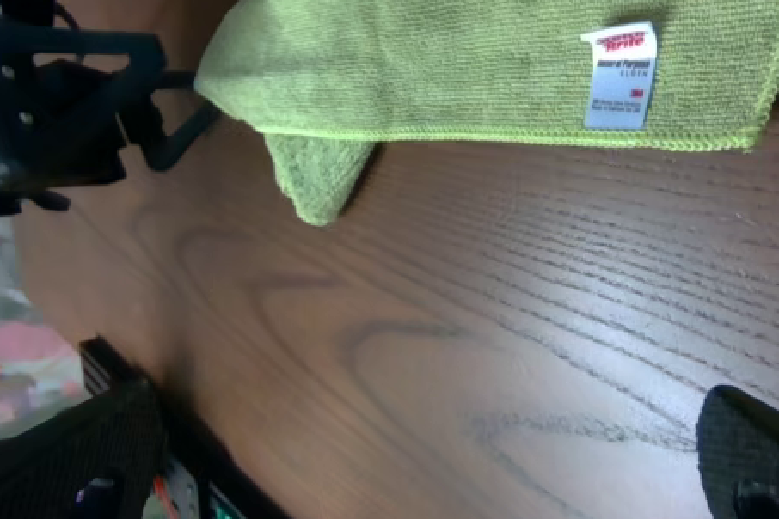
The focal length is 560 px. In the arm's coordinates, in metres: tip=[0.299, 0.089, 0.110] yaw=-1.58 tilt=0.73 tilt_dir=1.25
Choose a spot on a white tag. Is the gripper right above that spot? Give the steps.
White tag: at (625, 43)
Where the gripper would land: (664, 266)
Offset right in the picture ≈ -0.017 m
Offset up in the picture ≈ 0.072 m
Picture right, in the arm's axes = (cos(yaw), sin(yaw)) = (cos(-1.58), sin(-1.58)) = (-0.009, -1.000)
Picture up, in the arm's axes = (-sin(yaw), cos(yaw)) = (1.000, -0.009)
Move = offset right × picture right + offset up × picture up = -0.017 × (-0.009, -1.000) + 0.072 × (1.000, -0.009) = (0.072, 0.016) m
Target = tip + move = (0.299, 0.089) + (0.072, 0.016) = (0.371, 0.105) m
Length of the move = √(0.072² + 0.016²) = 0.074 m
Lined up (within 0.02 m)? 0.074 ≥ 0.02, so no
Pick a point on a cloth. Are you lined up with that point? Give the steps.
Cloth: at (403, 28)
Where the gripper would land: (664, 266)
Offset right in the picture ≈ -0.111 m
Offset up in the picture ≈ 0.083 m
Picture right, in the arm's axes = (cos(yaw), sin(yaw)) = (cos(-1.58), sin(-1.58)) = (-0.009, -1.000)
Picture up, in the arm's axes = (-sin(yaw), cos(yaw)) = (1.000, -0.009)
Move = offset right × picture right + offset up × picture up = -0.111 × (-0.009, -1.000) + 0.083 × (1.000, -0.009) = (0.084, 0.110) m
Target = tip + move = (0.299, 0.089) + (0.084, 0.110) = (0.383, 0.199) m
Length of the move = √(0.084² + 0.110²) = 0.138 m
Lined up (within 0.02 m)? 0.138 ≥ 0.02, so no
